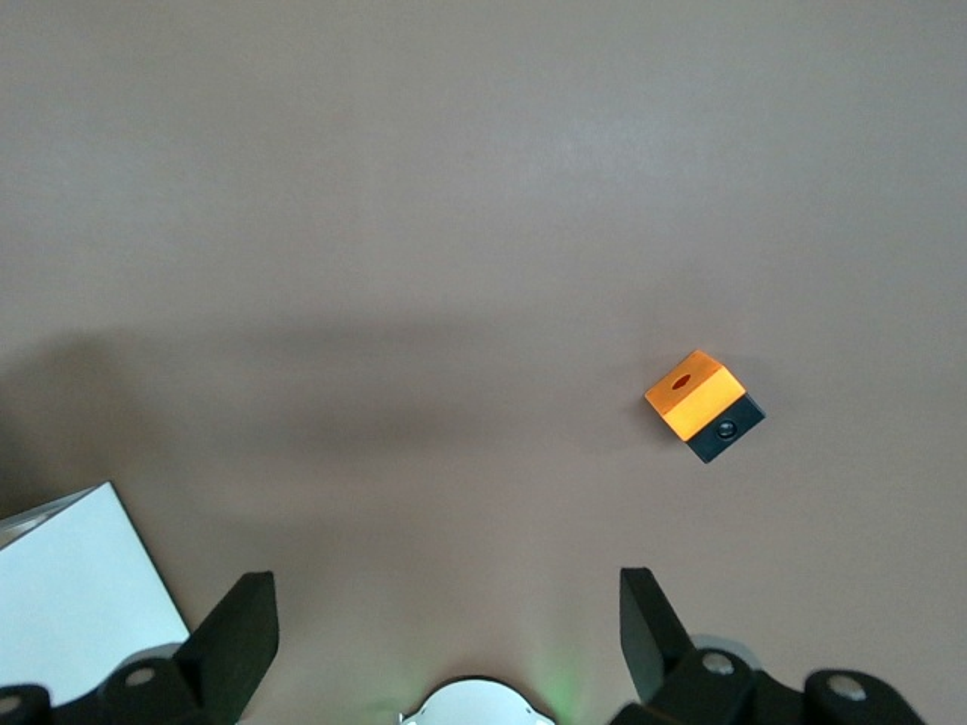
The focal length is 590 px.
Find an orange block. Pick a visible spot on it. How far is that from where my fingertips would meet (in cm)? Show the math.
Where the fingertips would meet: at (448, 577), depth ≈ 16.4 cm
Orange block: at (700, 388), depth ≈ 52.8 cm
Forward = object depth - fingertip depth = 52.8 - 16.4 = 36.4 cm
Right of the fingertips ≈ 20.3 cm
Down from the fingertips ≈ -3.8 cm
Total distance = √(forward² + right² + down²) = √(36.4² + 20.3² + (-3.8)²) = 41.9 cm
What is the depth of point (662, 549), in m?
0.645
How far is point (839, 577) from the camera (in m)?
0.648
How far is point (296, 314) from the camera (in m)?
0.591
